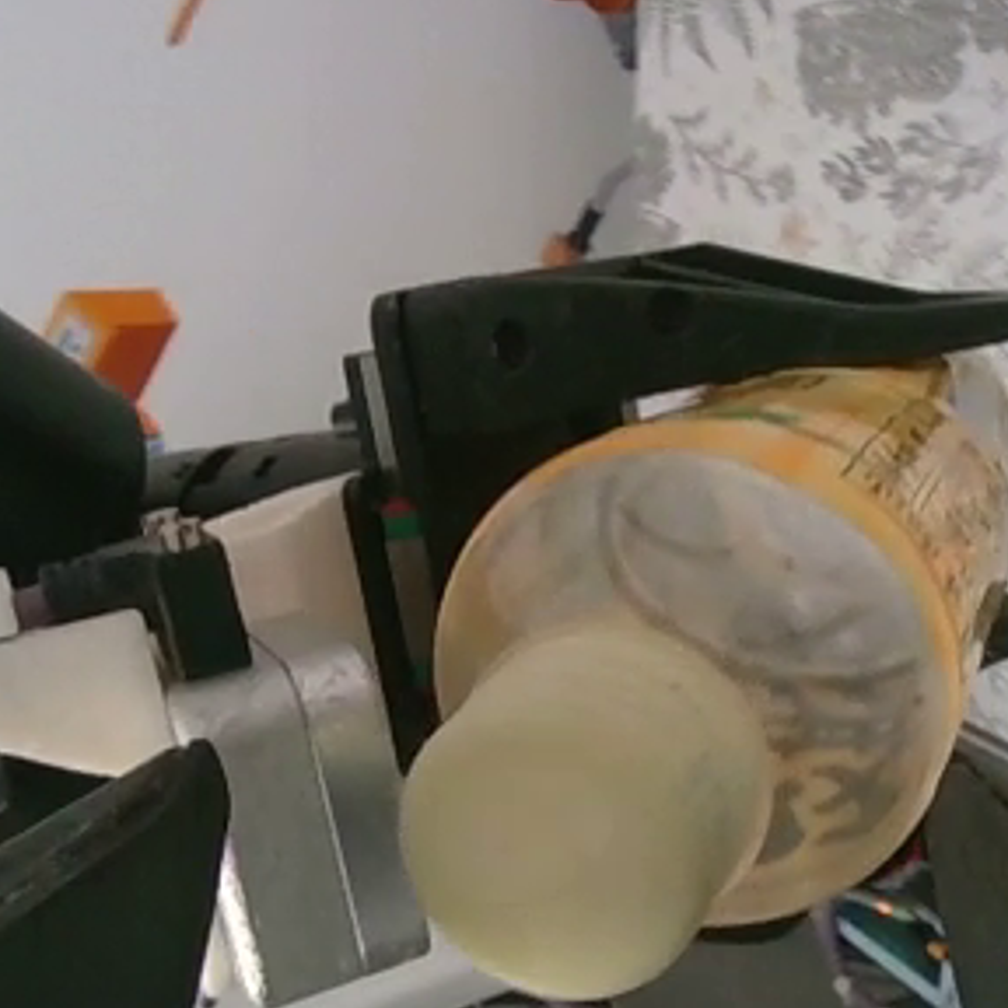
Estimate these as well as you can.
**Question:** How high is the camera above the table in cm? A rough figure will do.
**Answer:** around 39 cm

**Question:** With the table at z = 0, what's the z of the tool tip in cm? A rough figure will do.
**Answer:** around 32 cm

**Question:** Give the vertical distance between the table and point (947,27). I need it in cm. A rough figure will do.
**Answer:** around 0 cm

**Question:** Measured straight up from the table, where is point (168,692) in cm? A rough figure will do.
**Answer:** around 36 cm

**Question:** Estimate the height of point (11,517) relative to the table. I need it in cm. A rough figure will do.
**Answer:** around 36 cm

